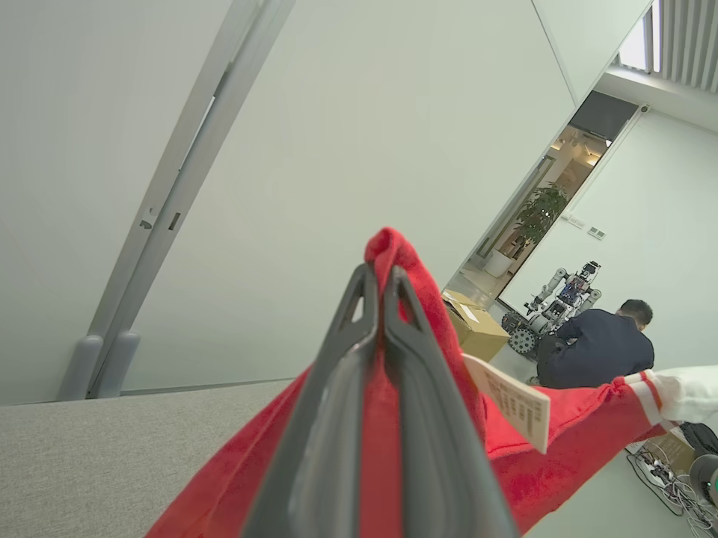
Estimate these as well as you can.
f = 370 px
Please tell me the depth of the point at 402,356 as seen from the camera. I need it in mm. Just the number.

78

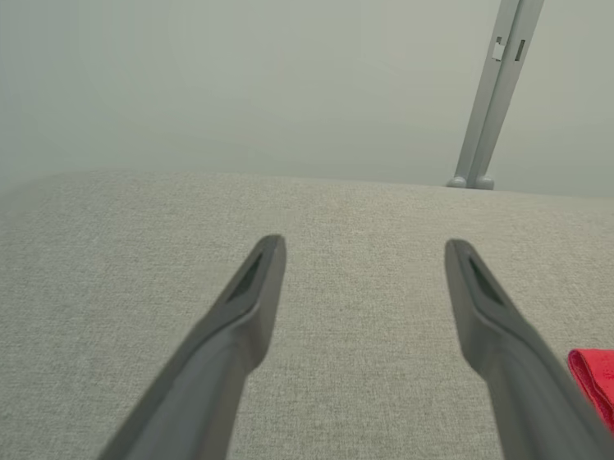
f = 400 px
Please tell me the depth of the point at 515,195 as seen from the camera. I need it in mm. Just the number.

450

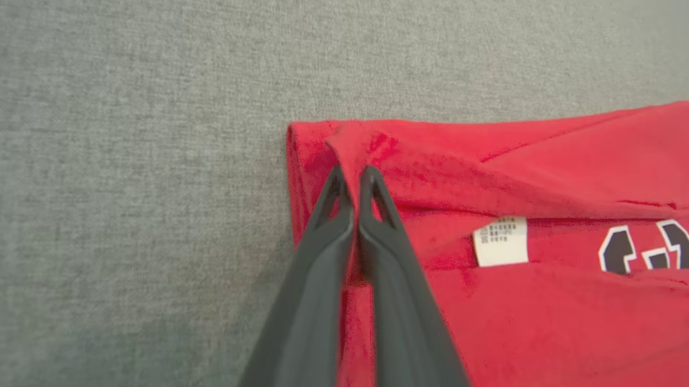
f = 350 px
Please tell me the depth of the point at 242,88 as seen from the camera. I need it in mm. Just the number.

120

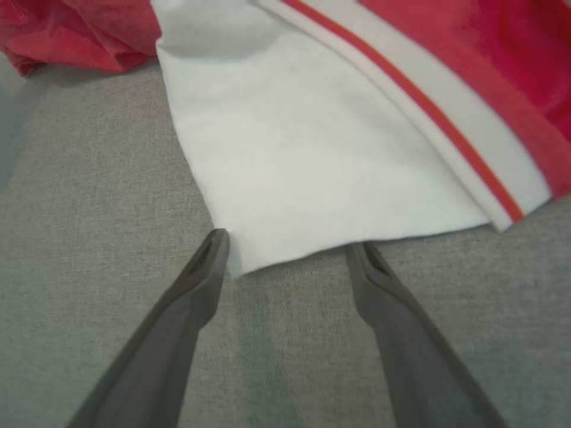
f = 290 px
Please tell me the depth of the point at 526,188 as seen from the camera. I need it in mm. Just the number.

84

